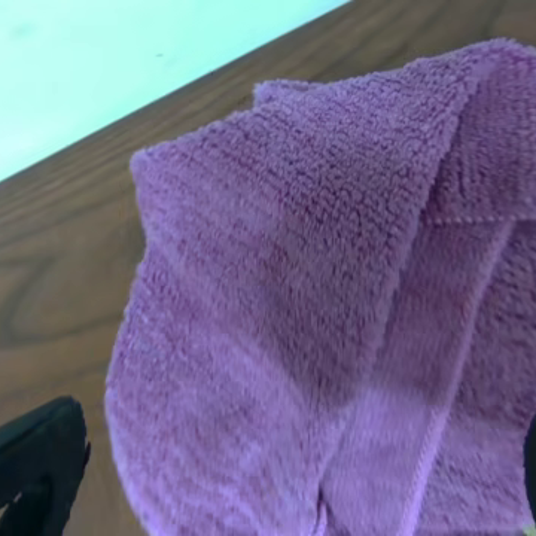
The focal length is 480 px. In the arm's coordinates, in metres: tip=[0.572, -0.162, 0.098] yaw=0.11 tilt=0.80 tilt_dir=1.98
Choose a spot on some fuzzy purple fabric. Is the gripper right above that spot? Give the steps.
Fuzzy purple fabric: pixel (459, 253)
Spot straight below the gripper: (362, 437)
Offset right in the image ≈ 0.034 m
Offset up in the image ≈ 0.049 m
Image right, in the arm's axes = (cos(yaw), sin(yaw)) = (cos(0.11), sin(0.11)) = (0.994, 0.110)
Image up, in the arm's axes = (-sin(yaw), cos(yaw)) = (-0.110, 0.994)
Move = offset right × image right + offset up × image up = 0.034 × (0.994, 0.110) + 0.049 × (-0.110, 0.994) = (0.028, 0.052) m
Target = tip + move = (0.572, -0.162) + (0.028, 0.052) = (0.600, -0.110) m
Length of the move = √(0.028² + 0.052²) = 0.059 m
Lined up (within 0.02 m)? 0.059 ≥ 0.02, so no
